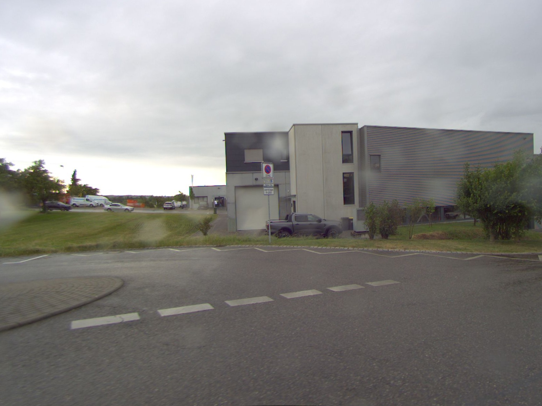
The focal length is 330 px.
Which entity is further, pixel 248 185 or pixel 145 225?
pixel 145 225

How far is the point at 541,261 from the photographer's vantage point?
911 cm

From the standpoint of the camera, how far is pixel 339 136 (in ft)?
92.4

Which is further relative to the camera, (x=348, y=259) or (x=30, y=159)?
(x=30, y=159)

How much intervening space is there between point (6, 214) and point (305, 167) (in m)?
40.9

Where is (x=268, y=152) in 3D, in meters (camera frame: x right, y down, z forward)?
(-0.23, -4.47, 31.00)

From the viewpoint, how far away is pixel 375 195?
27547 millimetres

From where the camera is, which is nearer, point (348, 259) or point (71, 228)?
point (348, 259)

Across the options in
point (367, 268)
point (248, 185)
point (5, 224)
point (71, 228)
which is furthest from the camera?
point (5, 224)

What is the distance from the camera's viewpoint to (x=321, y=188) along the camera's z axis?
28156mm

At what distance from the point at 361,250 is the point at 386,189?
60.6 ft

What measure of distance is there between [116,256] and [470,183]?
1433cm

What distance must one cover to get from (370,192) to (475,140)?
13.1 m

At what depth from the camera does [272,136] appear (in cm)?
3098

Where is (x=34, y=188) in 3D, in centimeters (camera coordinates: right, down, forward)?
(-2893, -166, 4208)

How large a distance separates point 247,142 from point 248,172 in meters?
2.68

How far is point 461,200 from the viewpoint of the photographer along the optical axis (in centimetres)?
1396

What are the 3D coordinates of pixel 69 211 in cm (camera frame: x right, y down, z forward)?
(-2927, 127, 4997)

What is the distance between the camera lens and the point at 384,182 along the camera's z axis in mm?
27906

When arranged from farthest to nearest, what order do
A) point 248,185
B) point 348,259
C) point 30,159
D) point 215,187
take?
point 215,187, point 30,159, point 248,185, point 348,259

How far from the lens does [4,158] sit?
4205 centimetres

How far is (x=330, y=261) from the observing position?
8.93m

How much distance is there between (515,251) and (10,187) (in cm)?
4862
